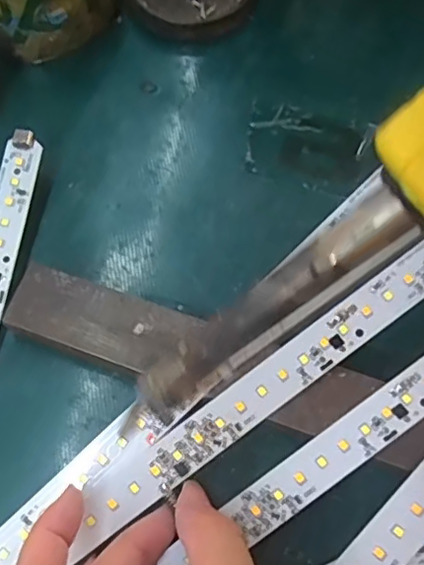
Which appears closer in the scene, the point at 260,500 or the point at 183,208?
the point at 260,500

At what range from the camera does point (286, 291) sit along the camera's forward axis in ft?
0.468

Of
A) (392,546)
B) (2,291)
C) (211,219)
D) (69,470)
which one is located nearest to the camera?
(392,546)

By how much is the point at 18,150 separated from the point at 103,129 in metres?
0.045

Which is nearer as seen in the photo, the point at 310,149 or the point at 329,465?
the point at 329,465

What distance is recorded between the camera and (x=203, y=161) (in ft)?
0.918

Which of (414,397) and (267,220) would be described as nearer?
(414,397)

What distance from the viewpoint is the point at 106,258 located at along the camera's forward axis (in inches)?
10.08

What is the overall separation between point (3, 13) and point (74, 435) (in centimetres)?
20.3

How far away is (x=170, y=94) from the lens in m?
0.295

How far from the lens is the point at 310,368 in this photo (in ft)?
0.708

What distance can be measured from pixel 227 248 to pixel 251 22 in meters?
0.131

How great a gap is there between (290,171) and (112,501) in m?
0.171

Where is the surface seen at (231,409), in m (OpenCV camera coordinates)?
(0.007, 0.049, 0.211)

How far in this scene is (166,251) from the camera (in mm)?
259

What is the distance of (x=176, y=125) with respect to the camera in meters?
0.288

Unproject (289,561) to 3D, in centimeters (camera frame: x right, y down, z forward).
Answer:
(2.9, 10.5, 20.4)

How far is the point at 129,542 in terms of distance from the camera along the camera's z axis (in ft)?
0.617

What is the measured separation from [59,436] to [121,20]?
0.222 metres

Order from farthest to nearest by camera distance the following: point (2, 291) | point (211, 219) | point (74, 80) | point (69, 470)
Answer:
1. point (74, 80)
2. point (211, 219)
3. point (2, 291)
4. point (69, 470)

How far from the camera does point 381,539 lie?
0.627 feet

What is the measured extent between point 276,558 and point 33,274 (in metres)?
0.150

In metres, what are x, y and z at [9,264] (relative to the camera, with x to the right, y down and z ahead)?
(-0.090, -0.008, 0.247)
